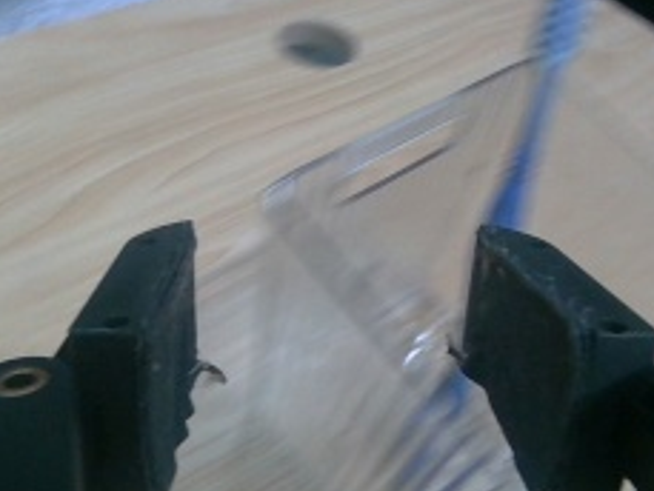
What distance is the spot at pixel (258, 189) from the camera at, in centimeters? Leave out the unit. 30.0
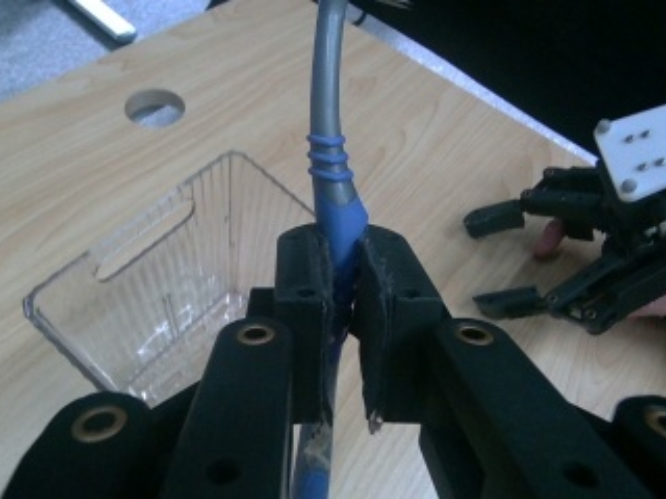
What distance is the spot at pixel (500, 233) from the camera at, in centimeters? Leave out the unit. 36.8
